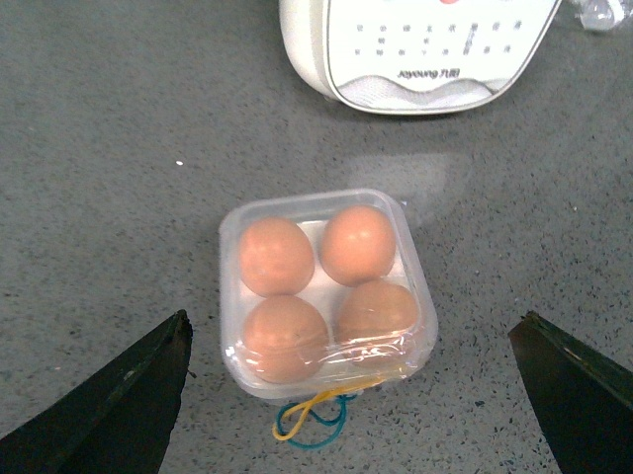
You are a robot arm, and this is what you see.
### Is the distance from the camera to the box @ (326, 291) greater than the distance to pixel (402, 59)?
no

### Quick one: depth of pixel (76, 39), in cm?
40.7 centimeters

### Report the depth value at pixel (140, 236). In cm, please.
26.8 centimeters

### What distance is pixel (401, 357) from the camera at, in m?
0.169 meters

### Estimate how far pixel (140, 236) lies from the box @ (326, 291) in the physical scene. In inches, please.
5.8 inches

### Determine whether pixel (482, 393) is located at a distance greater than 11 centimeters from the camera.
yes

